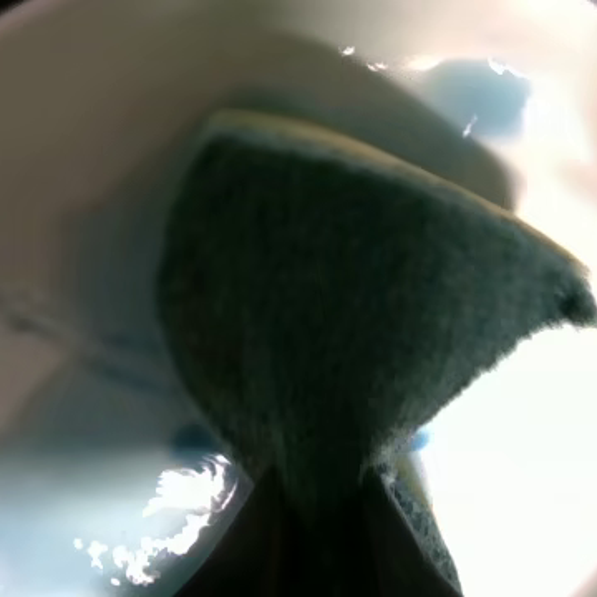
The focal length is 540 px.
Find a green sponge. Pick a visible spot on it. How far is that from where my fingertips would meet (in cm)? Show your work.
Where the fingertips would meet: at (313, 491), depth ~ 9.5 cm
Green sponge: at (357, 282), depth ~ 8.3 cm
Forward = object depth - fingertip depth = 8.3 - 9.5 = -1.2 cm
Right of the fingertips ~ 0.7 cm
Down from the fingertips ~ -3.6 cm
Total distance = sqrt(forward**2 + right**2 + down**2) = sqrt((-1.2)**2 + 0.7**2 + (-3.6)**2) = 3.9 cm
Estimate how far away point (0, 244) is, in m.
0.08
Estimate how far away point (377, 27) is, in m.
0.09
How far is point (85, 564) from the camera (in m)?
0.10
